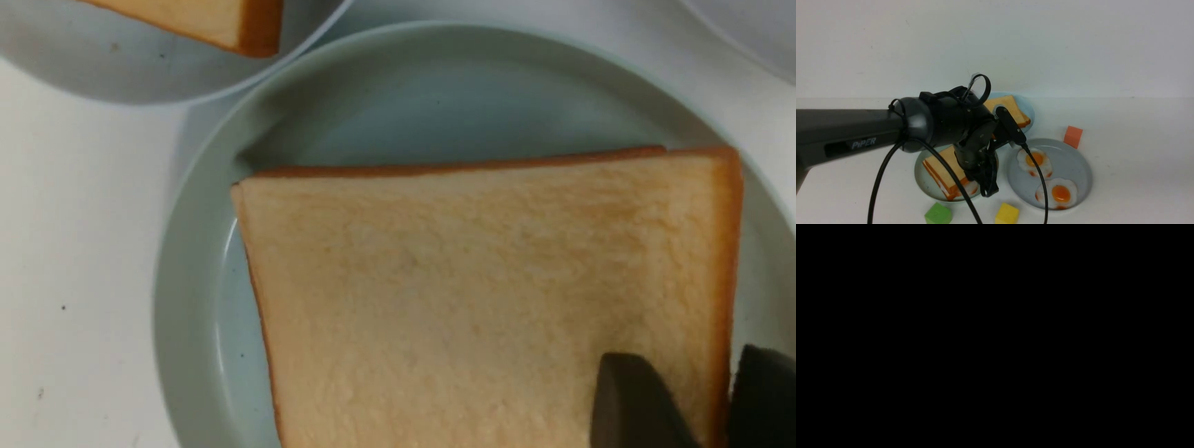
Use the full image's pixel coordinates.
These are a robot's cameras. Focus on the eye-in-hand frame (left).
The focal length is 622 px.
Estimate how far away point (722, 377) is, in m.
0.116
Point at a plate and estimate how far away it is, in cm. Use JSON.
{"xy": [196, 298], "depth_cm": 20.5}
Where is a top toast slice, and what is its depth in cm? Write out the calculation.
Location: (448, 298)
Endpoints: (264, 337), (732, 310)
Span in pixels = sqrt((732 - 264)^2 + (337 - 310)^2) = 469 px
True span: about 10.4 cm
Depth = focal length * true span / span in pixels = 622 * 10.4 / 469 = 13.8 cm
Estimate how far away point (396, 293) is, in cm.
13.7
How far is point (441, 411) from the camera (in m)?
0.140
